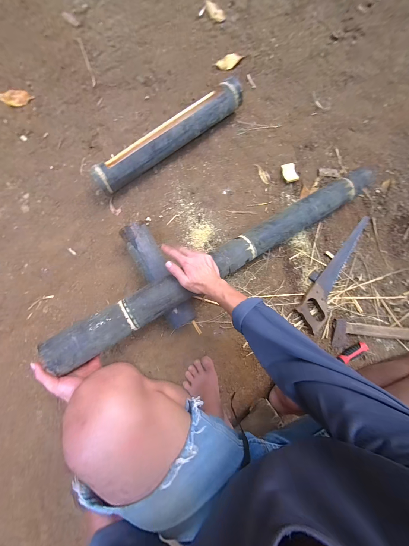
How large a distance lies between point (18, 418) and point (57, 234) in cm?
54.8

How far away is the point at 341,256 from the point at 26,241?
979 mm

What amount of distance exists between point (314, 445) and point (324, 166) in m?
0.780

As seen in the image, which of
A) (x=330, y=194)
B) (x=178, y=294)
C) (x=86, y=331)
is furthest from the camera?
(x=330, y=194)

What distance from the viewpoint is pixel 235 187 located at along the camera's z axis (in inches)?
27.39

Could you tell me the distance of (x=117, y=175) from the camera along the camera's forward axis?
23.15 inches

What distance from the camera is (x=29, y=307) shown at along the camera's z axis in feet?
2.073

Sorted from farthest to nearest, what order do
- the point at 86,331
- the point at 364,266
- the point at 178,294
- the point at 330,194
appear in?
the point at 364,266, the point at 330,194, the point at 178,294, the point at 86,331

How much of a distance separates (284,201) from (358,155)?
12.64 inches

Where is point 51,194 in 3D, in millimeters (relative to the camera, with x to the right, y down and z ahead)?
(-462, -237, 646)

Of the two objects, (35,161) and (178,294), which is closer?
(178,294)

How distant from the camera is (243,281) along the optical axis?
0.684 m

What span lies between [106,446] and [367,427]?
0.277 m

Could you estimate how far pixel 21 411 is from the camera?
0.620m

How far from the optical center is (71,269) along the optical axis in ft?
2.118

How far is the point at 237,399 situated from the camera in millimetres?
673

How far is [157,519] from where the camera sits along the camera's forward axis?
27.4 cm

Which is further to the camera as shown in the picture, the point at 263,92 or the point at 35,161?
the point at 263,92

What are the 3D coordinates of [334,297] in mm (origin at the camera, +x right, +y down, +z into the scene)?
(418, 80, 689)

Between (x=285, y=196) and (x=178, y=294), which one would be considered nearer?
(x=178, y=294)

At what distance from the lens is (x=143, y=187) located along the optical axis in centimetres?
66.5

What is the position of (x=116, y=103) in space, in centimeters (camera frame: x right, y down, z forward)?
(-27.7, -52.9, 67.0)

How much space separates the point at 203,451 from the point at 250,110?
899 mm
